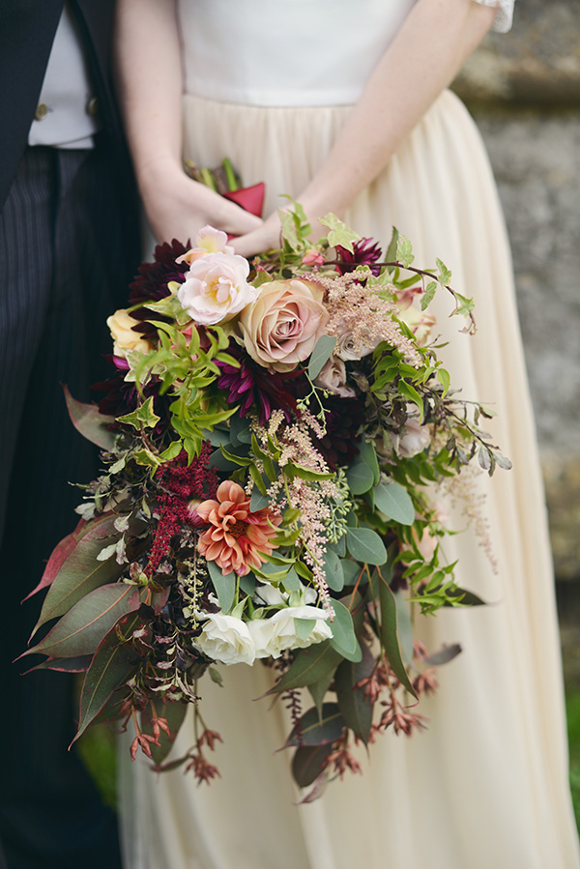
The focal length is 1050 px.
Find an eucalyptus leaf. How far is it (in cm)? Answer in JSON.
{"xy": [391, 635], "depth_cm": 101.7}
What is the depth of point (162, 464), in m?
0.955
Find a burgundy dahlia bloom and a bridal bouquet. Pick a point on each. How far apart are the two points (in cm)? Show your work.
Burgundy dahlia bloom: pixel (156, 281), depth ≈ 102.4 cm
Bridal bouquet: pixel (268, 494), depth ≈ 94.9 cm
Gap in the image plane ≈ 23.1 cm
Depth gap = 102.4 - 94.9 = 7.5 cm
Straight-line distance = sqrt(gap in the image plane^2 + depth gap^2) = sqrt(23.1^2 + 7.5^2) = 24.3 cm
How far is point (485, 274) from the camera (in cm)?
126.6
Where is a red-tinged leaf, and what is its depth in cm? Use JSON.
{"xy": [106, 674], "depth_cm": 94.6}
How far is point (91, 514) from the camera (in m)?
0.984
